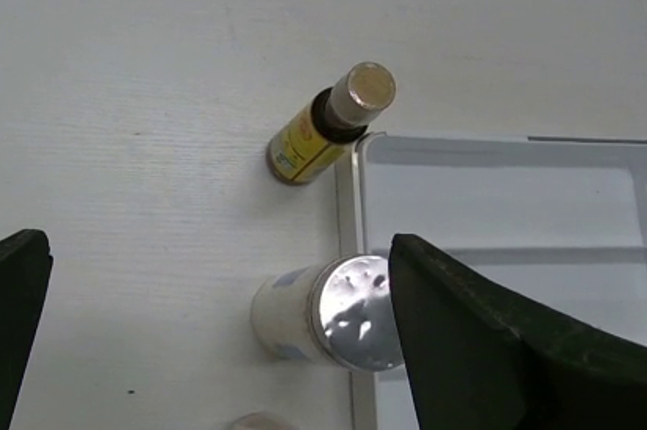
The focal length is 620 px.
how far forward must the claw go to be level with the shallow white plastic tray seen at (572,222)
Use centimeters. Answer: 20.6 centimeters.
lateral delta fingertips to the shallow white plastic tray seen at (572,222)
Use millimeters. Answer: Right 275 millimeters.
